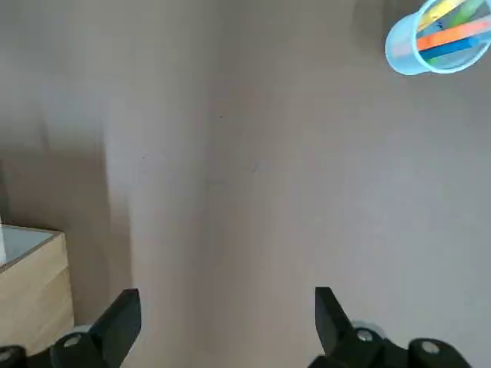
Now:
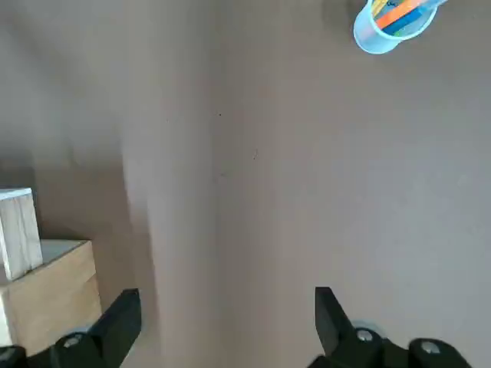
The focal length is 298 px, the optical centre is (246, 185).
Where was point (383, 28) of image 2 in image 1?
[421, 51]
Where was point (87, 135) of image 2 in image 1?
[65, 118]
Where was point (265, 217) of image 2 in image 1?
[256, 231]
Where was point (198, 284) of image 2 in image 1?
[178, 288]
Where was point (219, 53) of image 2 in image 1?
[229, 45]
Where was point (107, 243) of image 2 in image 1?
[82, 237]
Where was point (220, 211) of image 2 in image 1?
[209, 219]
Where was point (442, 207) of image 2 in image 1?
[440, 243]
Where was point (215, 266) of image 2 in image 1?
[198, 273]
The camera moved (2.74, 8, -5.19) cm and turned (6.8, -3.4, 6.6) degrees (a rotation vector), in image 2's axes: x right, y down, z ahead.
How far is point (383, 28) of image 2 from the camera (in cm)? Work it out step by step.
In image 1: (421, 51)
Lens distortion: small
Without the rotation = (421, 51) rotated by (-6.8, 3.4, -6.6) degrees = (422, 68)
Parallax in y = 68 − 28 = 40 px
Pixels from centre = 68 − 185 = -117 px
Depth = (focal length × move down − pixels from centre × move ahead) / parallax = (298 × 8 − (-117) × (-5.19)) / 40 = (2384 − 607.23) / 40 = 1776.77 / 40 = 44.4 cm
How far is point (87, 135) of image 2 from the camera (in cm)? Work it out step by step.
In image 1: (65, 118)
Lens distortion: small
Without the rotation = (65, 118) rotated by (-6.8, 3.4, -6.6) degrees = (87, 175)
Parallax in y = 175 − 135 = 40 px
Pixels from centre = 175 − 185 = -10 px
Depth = (focal length × move down − pixels from centre × move ahead) / parallax = (298 × 8 − (-10) × (-5.19)) / 40 = (2384 − 51.9) / 40 = 2332.1 / 40 = 58.3 cm
